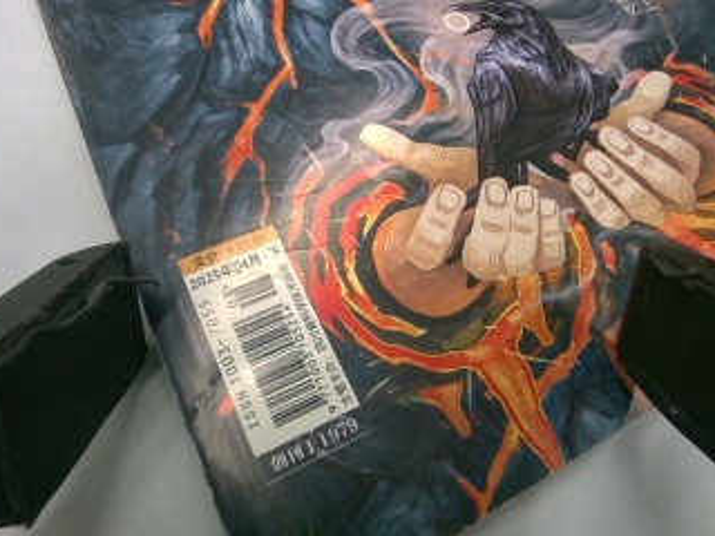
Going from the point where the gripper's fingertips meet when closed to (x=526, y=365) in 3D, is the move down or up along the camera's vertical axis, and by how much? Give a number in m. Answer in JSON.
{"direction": "down", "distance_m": 0.023}

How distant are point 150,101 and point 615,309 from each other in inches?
4.09

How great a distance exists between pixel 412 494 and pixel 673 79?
127 millimetres

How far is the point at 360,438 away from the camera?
8.2 centimetres

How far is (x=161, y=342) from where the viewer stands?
83 millimetres

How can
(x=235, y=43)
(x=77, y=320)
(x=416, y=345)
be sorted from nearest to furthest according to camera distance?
(x=77, y=320) → (x=416, y=345) → (x=235, y=43)

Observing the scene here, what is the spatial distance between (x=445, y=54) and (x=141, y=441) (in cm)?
10.7

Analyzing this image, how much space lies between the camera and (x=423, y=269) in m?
0.093

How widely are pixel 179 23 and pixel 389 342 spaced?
0.087 m

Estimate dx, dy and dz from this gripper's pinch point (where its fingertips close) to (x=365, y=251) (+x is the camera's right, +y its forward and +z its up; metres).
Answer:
(-0.002, -0.014, -0.001)

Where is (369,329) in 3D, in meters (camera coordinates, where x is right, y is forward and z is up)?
(0.002, 0.088, -0.011)

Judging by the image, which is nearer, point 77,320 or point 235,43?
point 77,320

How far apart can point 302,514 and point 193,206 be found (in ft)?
0.191

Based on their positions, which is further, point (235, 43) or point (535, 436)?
point (235, 43)

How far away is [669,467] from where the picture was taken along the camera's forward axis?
0.301 feet

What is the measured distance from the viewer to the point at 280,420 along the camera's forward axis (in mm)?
81

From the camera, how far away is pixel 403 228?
0.096 m

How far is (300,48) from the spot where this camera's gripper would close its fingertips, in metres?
0.050

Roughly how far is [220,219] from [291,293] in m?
0.020

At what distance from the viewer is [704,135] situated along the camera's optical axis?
12.4cm

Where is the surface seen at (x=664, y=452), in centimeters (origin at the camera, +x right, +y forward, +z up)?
(5.7, 8.9, -3.4)

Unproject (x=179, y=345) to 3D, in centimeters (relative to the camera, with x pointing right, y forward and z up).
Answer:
(-3.1, 8.3, -1.3)

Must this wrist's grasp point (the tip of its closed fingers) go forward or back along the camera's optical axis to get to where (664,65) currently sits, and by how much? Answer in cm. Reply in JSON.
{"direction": "forward", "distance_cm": 2.4}

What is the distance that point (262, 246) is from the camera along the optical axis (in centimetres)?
9.1

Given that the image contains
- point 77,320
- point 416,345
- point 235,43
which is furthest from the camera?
point 235,43

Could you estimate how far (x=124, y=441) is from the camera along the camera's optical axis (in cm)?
8.0

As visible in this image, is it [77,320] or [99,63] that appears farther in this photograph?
[99,63]
